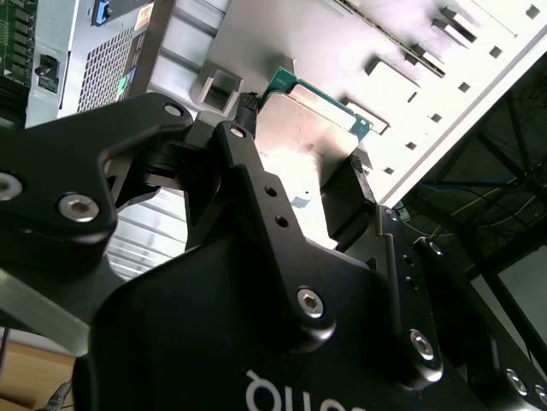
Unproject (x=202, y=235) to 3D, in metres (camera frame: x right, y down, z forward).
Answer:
(-0.021, 0.010, 0.104)

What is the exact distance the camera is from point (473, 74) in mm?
345

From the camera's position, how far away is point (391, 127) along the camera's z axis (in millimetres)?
365

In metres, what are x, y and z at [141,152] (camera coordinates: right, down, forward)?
(-0.039, -0.015, 0.101)

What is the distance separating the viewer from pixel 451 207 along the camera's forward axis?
148.1 centimetres

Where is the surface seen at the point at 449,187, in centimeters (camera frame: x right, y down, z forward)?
(74.3, -6.8, 140.4)

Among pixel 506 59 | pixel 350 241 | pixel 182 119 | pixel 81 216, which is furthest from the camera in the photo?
pixel 506 59

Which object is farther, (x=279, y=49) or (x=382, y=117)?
(x=382, y=117)

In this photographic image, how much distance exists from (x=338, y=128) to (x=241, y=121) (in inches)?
1.66

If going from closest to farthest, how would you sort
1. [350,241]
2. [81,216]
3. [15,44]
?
[81,216] → [350,241] → [15,44]

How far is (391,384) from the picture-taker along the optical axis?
0.072 meters

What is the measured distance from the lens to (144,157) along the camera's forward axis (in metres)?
0.102

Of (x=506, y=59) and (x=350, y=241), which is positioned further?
(x=506, y=59)

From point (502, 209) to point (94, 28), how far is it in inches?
68.08

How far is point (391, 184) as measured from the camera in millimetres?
432

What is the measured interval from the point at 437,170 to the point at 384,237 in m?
1.378

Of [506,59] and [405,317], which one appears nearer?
[405,317]

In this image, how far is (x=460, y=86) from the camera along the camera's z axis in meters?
0.353

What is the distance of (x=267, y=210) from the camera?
0.083m

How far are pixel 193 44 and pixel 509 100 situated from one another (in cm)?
115.3

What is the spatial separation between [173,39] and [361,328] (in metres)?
0.330

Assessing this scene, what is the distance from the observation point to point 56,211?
0.060 m

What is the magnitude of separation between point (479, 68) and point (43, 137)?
396 mm
